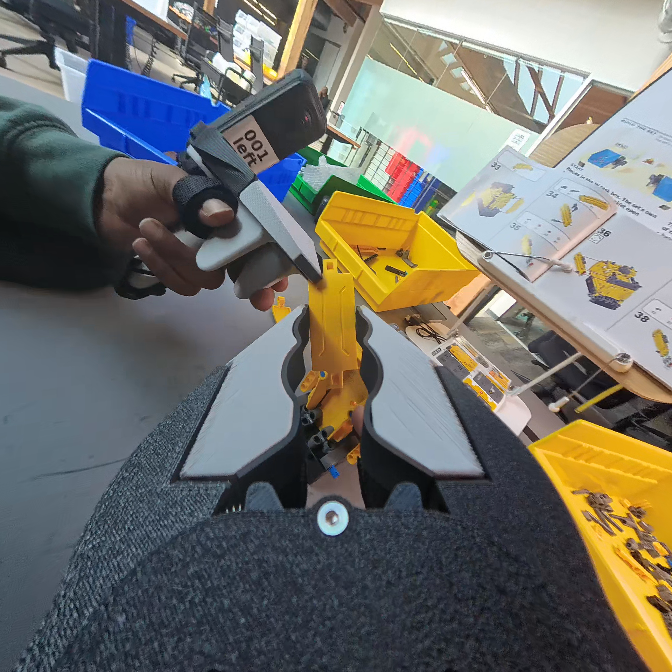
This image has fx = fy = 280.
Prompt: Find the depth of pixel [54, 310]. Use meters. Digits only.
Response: 0.210

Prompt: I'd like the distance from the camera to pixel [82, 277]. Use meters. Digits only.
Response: 0.229

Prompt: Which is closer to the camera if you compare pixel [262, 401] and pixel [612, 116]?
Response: pixel [262, 401]

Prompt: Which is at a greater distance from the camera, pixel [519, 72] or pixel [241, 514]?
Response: pixel [519, 72]

